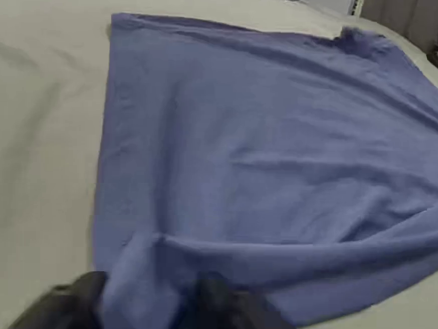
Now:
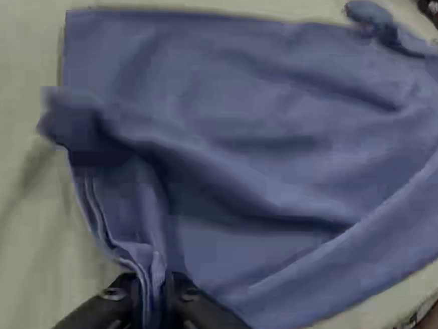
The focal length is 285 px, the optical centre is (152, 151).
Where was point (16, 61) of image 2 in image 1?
[67, 87]
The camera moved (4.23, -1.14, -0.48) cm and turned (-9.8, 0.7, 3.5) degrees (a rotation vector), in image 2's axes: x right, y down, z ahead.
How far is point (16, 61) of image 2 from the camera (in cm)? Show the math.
Match in image 1: (67, 87)
Lens distortion: too large to triangulate
Estimated depth ≈ 24.3 cm
